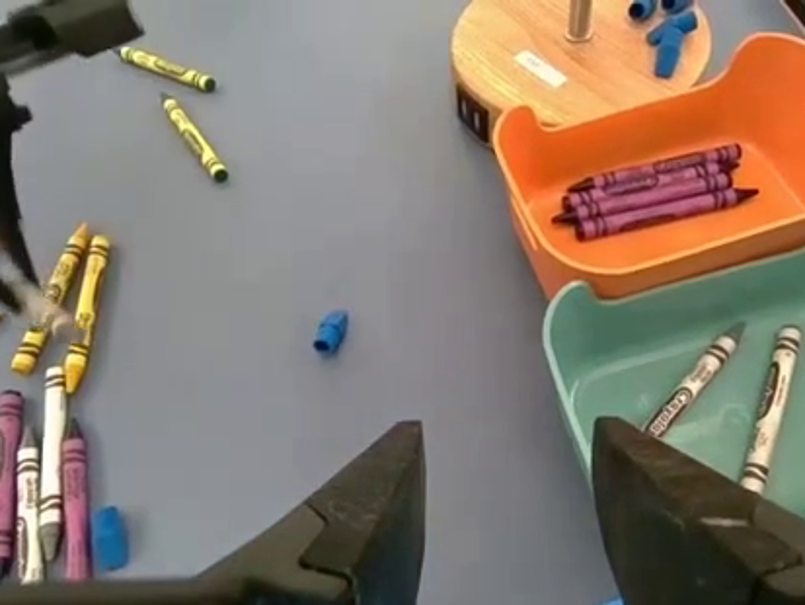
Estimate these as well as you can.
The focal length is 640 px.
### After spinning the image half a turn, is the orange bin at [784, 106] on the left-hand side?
yes

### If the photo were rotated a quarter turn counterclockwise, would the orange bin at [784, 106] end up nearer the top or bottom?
top

